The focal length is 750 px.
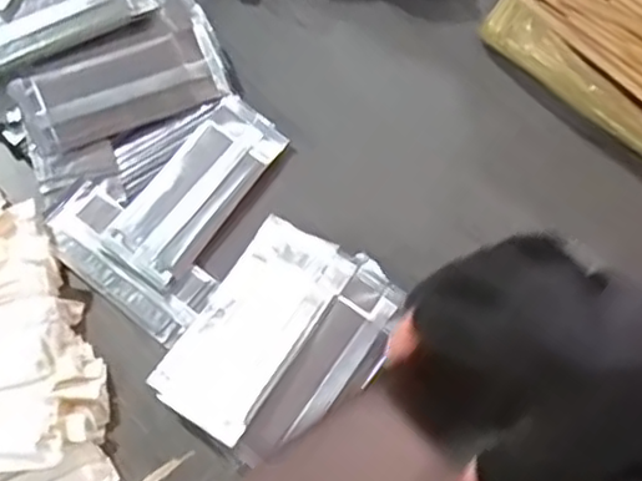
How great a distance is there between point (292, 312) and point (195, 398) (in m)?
0.071

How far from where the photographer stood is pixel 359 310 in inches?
16.32

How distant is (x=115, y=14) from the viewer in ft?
1.476

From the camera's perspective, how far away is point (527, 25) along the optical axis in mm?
466

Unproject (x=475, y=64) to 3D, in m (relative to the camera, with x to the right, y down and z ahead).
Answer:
(0.100, -0.114, 0.495)

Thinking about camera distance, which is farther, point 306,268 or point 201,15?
point 201,15

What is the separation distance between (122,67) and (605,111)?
29.1 cm

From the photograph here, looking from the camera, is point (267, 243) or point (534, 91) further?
point (534, 91)

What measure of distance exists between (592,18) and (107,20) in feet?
0.960

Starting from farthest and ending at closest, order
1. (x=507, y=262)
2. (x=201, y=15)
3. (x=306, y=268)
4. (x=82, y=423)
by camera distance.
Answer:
(x=201, y=15) → (x=306, y=268) → (x=82, y=423) → (x=507, y=262)

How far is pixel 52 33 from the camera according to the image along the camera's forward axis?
44.3 centimetres

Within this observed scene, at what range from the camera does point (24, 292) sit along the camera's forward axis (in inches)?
15.37

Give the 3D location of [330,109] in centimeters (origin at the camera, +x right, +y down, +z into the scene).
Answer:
(0.6, -8.4, 48.0)

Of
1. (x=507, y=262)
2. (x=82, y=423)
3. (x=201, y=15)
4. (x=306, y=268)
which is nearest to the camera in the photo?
(x=507, y=262)

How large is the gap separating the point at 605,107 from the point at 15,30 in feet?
1.149

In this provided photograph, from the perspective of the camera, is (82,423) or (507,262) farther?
(82,423)

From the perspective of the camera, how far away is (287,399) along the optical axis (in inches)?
15.57

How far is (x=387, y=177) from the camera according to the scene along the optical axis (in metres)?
0.458

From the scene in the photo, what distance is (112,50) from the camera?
18.14 inches

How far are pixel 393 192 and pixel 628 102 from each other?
143mm

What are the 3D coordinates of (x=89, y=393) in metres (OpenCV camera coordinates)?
(-0.120, 0.079, 0.384)

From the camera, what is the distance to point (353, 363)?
406 millimetres

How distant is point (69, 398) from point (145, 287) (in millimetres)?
74
